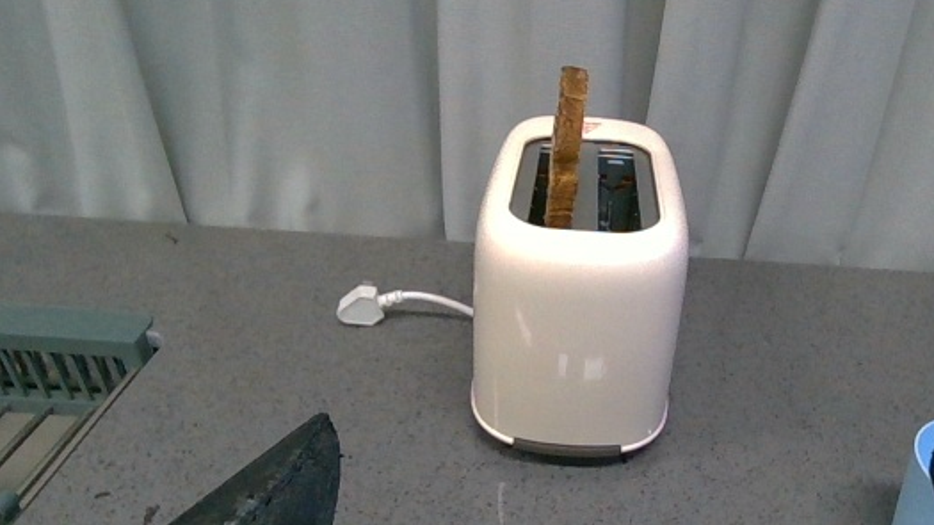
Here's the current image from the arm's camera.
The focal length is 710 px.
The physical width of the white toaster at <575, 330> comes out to 123 millimeters.
